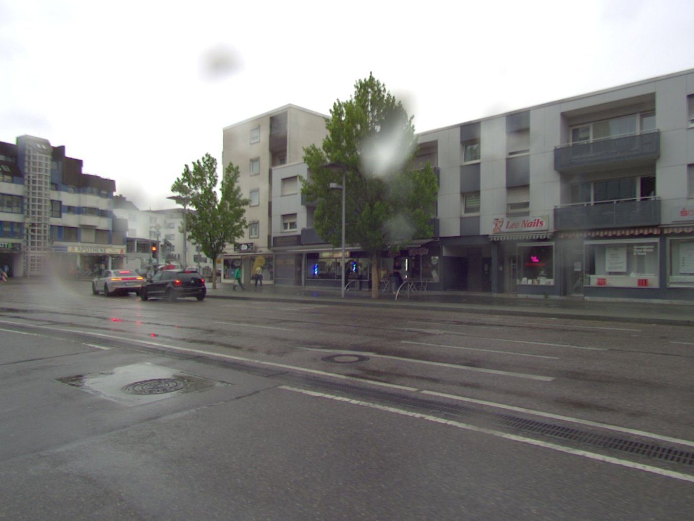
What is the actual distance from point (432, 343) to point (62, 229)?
71574mm

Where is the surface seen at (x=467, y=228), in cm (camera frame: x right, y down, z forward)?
(648, -167, 2639)

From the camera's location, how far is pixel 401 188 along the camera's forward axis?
75.1ft

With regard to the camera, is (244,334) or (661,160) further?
(661,160)

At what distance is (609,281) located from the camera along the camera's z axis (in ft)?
73.2

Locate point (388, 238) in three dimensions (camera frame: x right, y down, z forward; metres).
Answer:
(2.12, -1.07, 24.64)

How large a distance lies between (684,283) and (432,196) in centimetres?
1072

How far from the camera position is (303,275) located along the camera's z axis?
121ft

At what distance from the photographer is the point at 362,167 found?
74.4ft

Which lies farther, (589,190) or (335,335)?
(589,190)

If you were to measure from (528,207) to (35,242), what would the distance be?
2467 inches

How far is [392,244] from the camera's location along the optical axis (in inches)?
979

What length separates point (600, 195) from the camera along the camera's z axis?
2771cm

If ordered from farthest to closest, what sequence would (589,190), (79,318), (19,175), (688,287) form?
1. (19,175)
2. (589,190)
3. (688,287)
4. (79,318)

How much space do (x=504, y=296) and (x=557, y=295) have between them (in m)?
2.96

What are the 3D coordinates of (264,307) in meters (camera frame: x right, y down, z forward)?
(-3.47, 1.92, 20.38)

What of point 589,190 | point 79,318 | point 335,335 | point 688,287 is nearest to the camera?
point 335,335

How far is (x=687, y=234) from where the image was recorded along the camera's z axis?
19697 mm

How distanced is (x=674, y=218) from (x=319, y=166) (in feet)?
49.9

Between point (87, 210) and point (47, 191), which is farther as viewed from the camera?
point (87, 210)

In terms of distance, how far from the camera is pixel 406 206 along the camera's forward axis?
78.8 ft

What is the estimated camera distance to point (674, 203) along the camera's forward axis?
65.6ft

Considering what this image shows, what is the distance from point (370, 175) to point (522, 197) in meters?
7.65
